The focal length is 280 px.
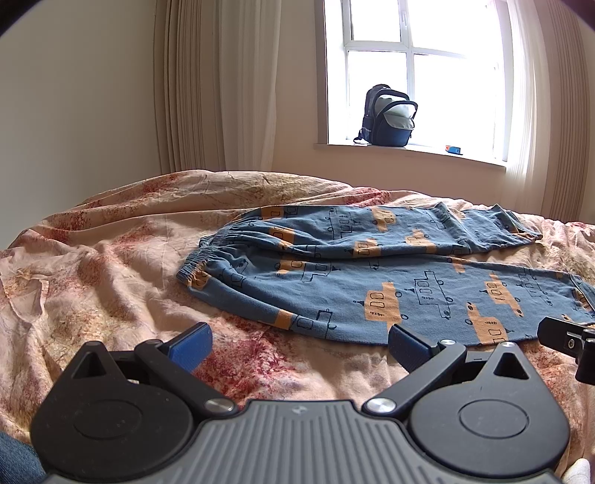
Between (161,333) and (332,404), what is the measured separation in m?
0.259

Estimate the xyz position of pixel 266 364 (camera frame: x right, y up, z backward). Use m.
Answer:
(-0.030, -0.093, -0.228)

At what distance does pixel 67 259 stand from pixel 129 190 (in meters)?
0.280

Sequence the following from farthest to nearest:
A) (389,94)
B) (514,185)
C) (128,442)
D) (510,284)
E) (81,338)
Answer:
(389,94) → (514,185) → (510,284) → (81,338) → (128,442)

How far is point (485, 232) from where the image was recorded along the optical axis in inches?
15.94

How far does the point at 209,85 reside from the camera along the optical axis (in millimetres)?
1662

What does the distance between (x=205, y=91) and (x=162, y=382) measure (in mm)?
2154

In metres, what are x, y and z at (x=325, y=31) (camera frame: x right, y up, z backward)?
(0.166, 1.493, -1.353)

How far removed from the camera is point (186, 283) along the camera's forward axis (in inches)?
12.40

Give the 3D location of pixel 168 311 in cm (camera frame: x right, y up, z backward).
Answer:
(-14.9, -5.9, -28.1)

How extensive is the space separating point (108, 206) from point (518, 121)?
6.799ft

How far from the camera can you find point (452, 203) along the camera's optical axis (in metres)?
0.533

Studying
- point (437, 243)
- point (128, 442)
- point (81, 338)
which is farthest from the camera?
point (437, 243)

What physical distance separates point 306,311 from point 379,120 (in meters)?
1.742

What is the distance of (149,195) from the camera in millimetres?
587

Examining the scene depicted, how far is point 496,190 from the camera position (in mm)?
1433

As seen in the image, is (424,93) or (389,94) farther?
(424,93)

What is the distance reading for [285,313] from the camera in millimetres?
257

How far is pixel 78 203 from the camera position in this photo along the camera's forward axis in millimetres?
1384

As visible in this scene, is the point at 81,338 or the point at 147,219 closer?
the point at 81,338

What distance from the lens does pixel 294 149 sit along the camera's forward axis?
5.881 ft

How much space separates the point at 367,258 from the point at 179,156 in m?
2.083
